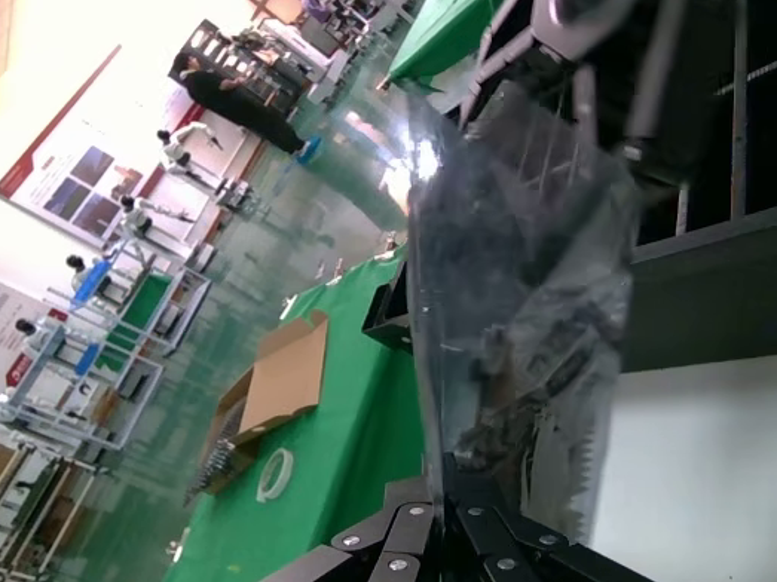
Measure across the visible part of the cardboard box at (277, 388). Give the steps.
Physical span ≈ 43.9 cm
Edge pixels: (206, 491), (327, 317)
Span in pixels = √((327 - 206)² + (491 - 317)²) = 212 px
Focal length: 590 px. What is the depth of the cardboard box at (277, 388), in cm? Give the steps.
Distance from the camera = focal length × physical span / span in pixels = 590 × 43.9 / 212 = 122.2 cm
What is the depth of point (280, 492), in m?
0.984
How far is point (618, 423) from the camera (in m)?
0.519
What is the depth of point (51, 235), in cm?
687.3
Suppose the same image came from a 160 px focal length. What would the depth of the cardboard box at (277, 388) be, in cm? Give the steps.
Distance from the camera = focal length × physical span / span in pixels = 160 × 43.9 / 212 = 33.1 cm
